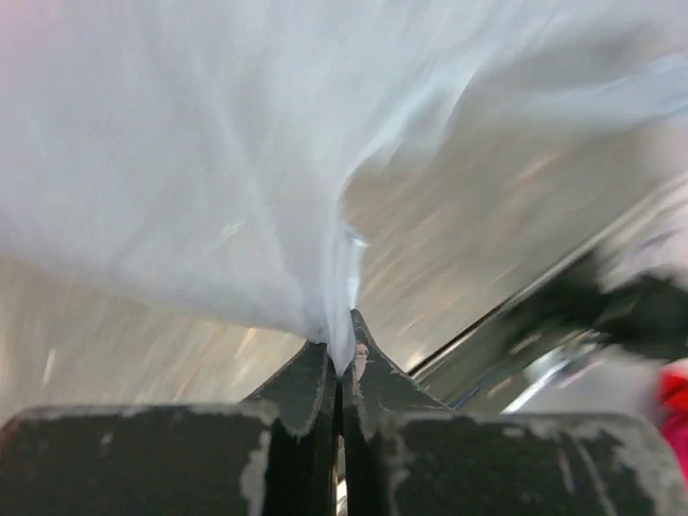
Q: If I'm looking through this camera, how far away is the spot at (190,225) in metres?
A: 0.321
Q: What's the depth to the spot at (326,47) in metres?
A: 0.361
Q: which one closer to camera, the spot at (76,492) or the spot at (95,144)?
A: spot at (76,492)
